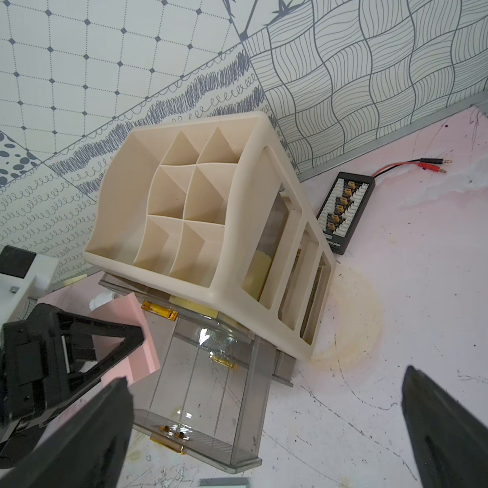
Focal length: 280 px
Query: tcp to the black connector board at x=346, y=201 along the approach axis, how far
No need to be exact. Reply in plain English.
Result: Approximately 40 cm.
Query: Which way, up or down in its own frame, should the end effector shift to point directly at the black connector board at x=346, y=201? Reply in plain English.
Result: It's down.
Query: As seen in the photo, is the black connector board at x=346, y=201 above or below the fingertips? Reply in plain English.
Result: The black connector board at x=346, y=201 appears above the fingertips in the photo.
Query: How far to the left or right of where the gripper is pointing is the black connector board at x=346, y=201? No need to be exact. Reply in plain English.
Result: I'd say 14 cm to the right.
